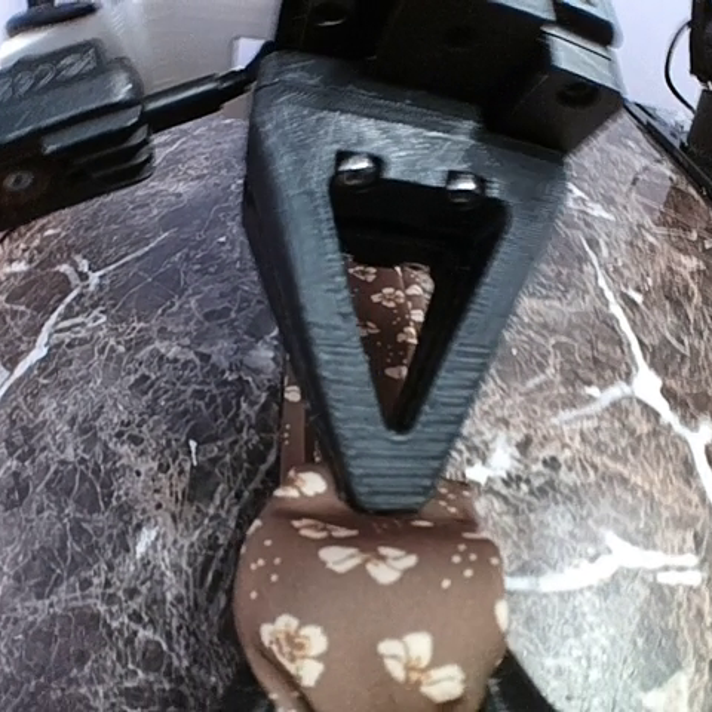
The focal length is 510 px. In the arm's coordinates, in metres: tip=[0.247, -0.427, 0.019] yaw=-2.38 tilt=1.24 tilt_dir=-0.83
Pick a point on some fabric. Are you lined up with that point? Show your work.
Fabric: pixel (368, 614)
Going straight down, the gripper lands at: (379, 628)
Error right in the picture: about -0.004 m
Error up in the picture: about -0.007 m, ignoring height (the point only appears above the landing spot because of the viewpoint)
Picture right, in the arm's axes = (cos(yaw), sin(yaw)) = (cos(-2.38), sin(-2.38)) = (-0.724, -0.690)
Picture up, in the arm's axes = (-sin(yaw), cos(yaw)) = (0.690, -0.724)
Move = error right * picture right + error up * picture up = -0.004 * (-0.724, -0.690) + (-0.007) * (0.690, -0.724) = (-0.002, 0.008) m
Goal = tip + move = (0.247, -0.427) + (-0.002, 0.008) = (0.245, -0.419) m
Length of the move = sqrt((-0.002)^2 + 0.008^2) = 0.008 m
Lined up (within 0.02 m)? 0.008 < 0.02, so yes
